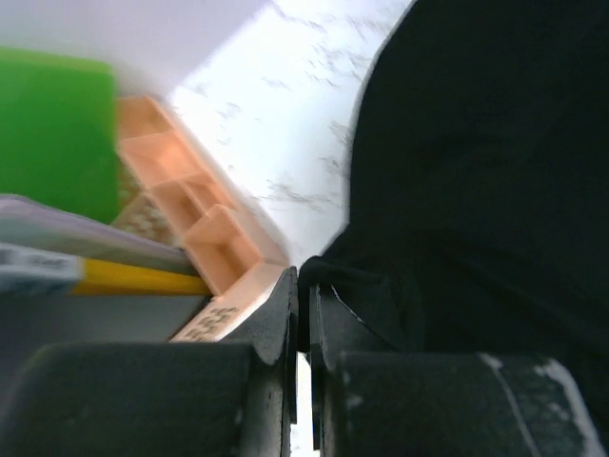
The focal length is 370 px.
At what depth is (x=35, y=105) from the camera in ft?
1.262

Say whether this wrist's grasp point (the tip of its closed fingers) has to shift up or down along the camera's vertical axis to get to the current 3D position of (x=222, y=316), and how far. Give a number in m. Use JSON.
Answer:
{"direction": "down", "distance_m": 0.083}

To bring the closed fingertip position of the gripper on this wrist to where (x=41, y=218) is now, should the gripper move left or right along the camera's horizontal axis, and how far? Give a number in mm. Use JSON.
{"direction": "left", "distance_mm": 186}

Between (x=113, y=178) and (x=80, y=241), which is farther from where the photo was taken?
(x=113, y=178)

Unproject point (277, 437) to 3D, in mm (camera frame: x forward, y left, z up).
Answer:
(62, 5, -35)

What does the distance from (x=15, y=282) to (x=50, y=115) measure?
9.78 inches

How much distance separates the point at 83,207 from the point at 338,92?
350 millimetres

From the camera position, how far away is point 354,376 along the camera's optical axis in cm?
3.4

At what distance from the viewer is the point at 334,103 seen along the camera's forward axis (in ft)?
1.591

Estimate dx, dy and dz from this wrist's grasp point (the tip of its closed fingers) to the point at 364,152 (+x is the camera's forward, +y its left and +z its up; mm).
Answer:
(153, -46, 81)

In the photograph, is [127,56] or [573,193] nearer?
[573,193]

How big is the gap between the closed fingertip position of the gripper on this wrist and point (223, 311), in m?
0.304

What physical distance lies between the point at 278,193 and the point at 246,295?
138 millimetres

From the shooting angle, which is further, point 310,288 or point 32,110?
point 32,110

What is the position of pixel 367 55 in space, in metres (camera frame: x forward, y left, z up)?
(0.483, -0.075, 0.227)

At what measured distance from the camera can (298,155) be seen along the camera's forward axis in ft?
1.600

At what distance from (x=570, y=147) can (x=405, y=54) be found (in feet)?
0.498

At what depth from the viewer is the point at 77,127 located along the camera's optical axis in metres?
0.421

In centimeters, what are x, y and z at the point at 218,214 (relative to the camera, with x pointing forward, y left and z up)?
(41.8, 10.2, 1.7)

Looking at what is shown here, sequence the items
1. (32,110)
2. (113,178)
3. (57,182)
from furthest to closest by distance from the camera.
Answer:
(113,178)
(57,182)
(32,110)

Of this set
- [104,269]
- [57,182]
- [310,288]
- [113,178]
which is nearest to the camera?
[310,288]

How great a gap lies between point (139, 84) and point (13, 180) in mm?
213

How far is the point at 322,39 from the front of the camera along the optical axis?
0.507 metres

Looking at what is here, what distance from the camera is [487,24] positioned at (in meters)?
0.290

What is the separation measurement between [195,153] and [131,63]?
14.6cm

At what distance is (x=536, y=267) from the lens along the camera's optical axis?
30.0 cm

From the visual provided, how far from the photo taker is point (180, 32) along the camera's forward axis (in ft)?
1.635
